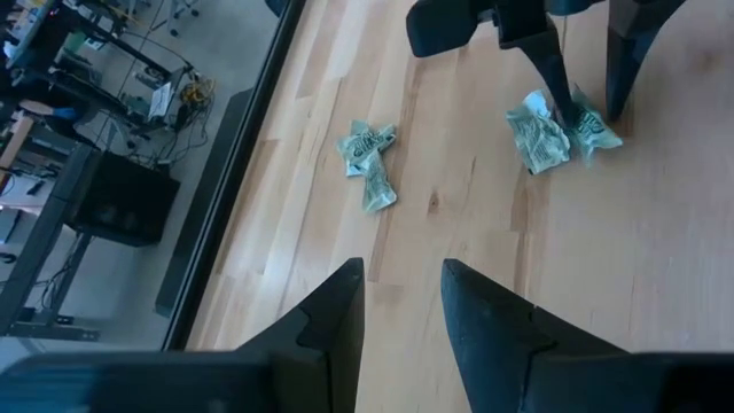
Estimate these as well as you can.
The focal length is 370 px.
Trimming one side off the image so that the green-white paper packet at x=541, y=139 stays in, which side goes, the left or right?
left

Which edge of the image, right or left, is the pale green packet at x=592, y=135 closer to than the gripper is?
right

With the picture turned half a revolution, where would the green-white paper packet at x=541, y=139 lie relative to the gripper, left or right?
left

